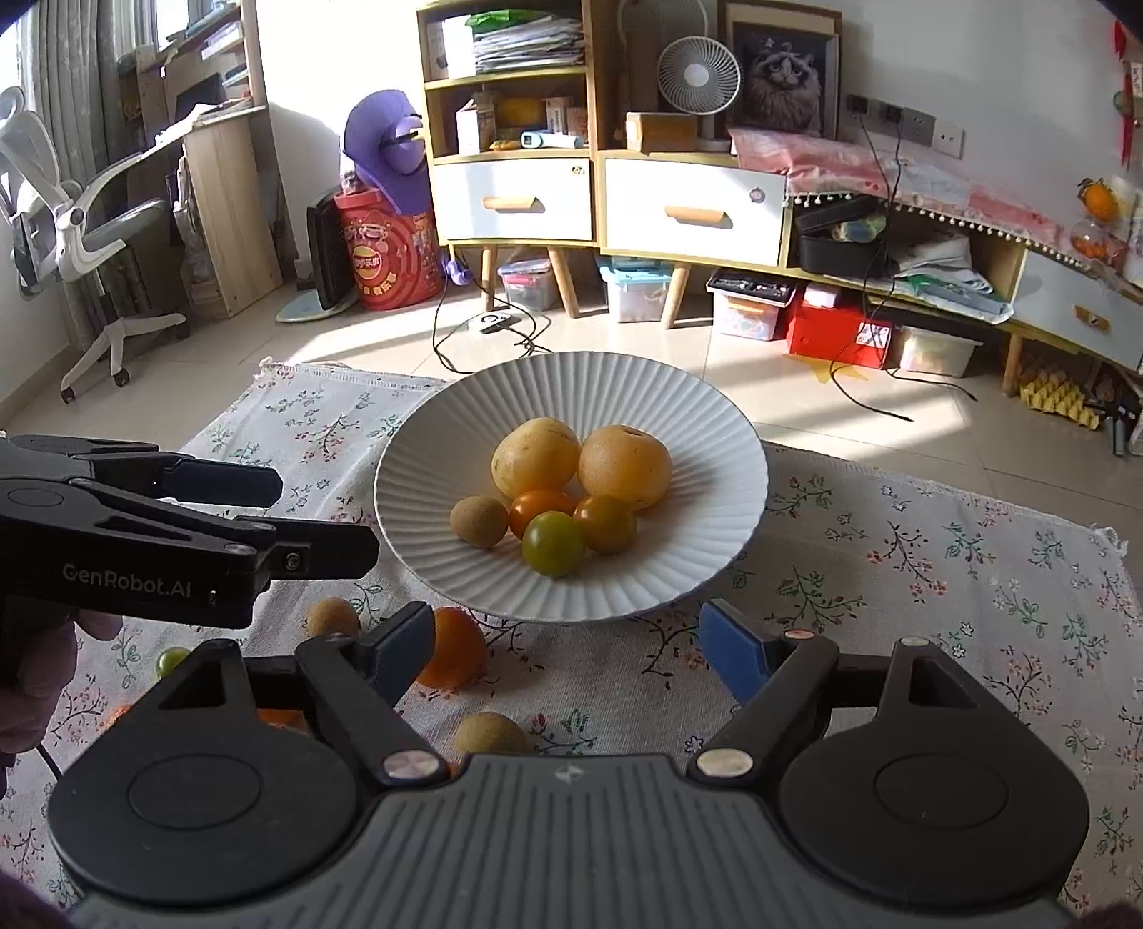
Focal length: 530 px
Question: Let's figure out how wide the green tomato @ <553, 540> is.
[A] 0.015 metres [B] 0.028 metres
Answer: B

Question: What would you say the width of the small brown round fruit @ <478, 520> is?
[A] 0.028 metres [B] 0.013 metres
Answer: A

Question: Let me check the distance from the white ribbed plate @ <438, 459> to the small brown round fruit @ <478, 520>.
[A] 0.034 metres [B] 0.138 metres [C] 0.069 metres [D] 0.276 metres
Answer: C

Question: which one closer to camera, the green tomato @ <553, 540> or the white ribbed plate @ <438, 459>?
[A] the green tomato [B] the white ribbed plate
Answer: A

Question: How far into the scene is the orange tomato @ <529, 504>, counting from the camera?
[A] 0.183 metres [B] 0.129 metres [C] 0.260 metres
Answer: C

